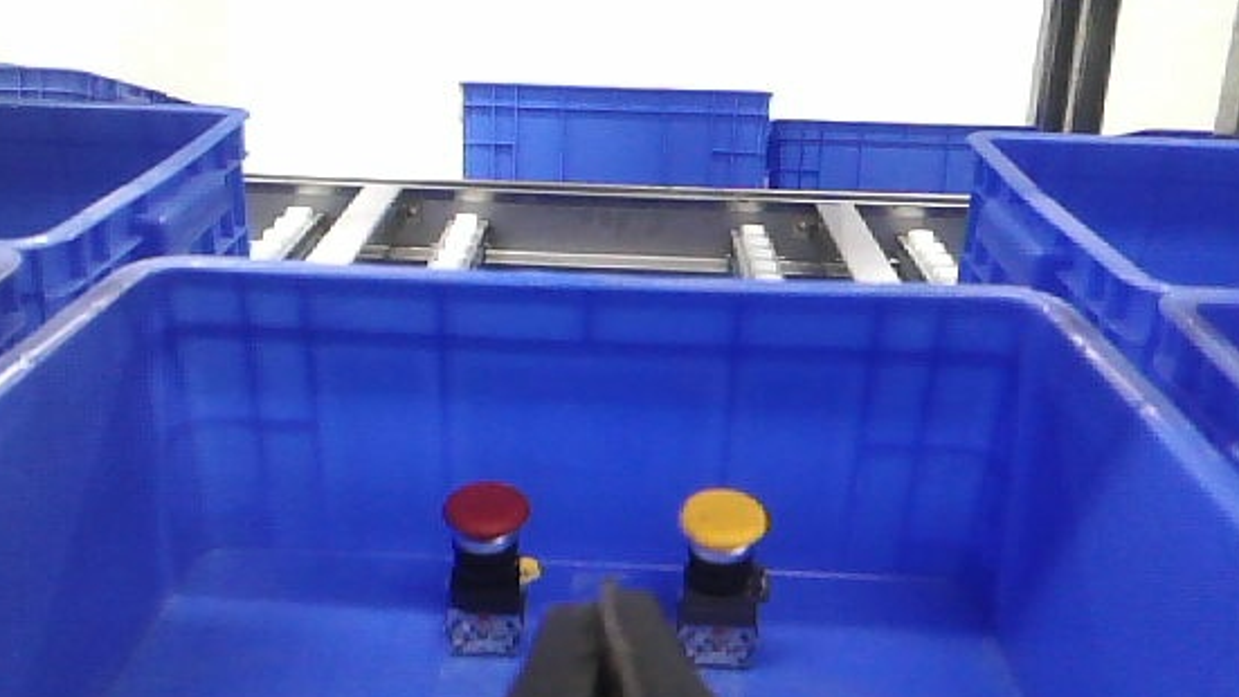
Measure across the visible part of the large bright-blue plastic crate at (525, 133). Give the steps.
Actual span ≈ 41.9 cm
Edges: (465, 131), (766, 140)
Apparent span = sqrt((766 - 465)^2 + (140 - 131)^2) = 301 px
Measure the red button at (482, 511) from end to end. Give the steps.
Actual span ≈ 3.8 cm
Edges: (444, 511), (529, 511)
Apparent span = 529 - 444 = 85 px
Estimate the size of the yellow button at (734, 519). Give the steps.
Actual span ≈ 3.8 cm
Edges: (680, 519), (767, 519)
Apparent span = 767 - 680 = 87 px
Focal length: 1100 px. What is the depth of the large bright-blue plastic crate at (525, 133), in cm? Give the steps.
Distance = focal length * actual span / apparent span = 1100 * 41.9 / 301 = 153.1 cm
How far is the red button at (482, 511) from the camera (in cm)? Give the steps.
Distance = focal length * actual span / apparent span = 1100 * 3.8 / 85 = 49.2 cm
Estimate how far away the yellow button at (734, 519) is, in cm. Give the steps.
Distance = focal length * actual span / apparent span = 1100 * 3.8 / 87 = 48.0 cm
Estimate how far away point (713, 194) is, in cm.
120.0
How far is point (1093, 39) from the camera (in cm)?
183.9
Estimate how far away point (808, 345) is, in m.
0.519
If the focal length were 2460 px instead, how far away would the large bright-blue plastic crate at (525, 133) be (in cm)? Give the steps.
Distance = focal length * actual span / apparent span = 2460 * 41.9 / 301 = 342.4 cm
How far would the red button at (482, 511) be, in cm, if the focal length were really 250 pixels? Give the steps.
Distance = focal length * actual span / apparent span = 250 * 3.8 / 85 = 11.2 cm
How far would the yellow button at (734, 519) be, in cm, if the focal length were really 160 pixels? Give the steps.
Distance = focal length * actual span / apparent span = 160 * 3.8 / 87 = 7.0 cm
